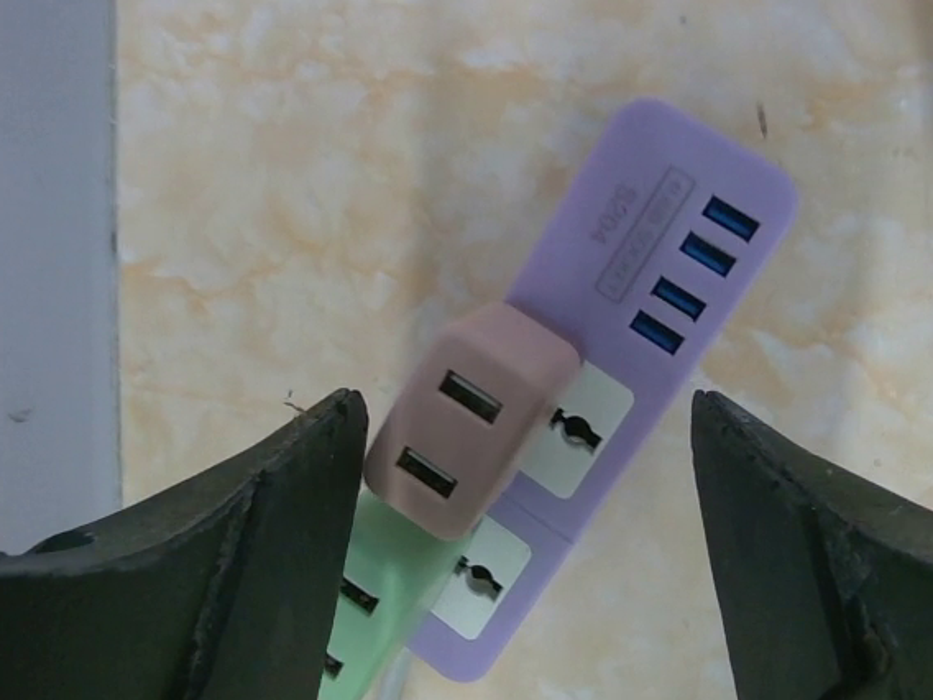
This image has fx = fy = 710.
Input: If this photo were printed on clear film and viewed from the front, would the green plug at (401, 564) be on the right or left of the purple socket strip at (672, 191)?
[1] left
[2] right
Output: 1
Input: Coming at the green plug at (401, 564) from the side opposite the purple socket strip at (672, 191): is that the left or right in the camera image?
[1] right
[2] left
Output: 2
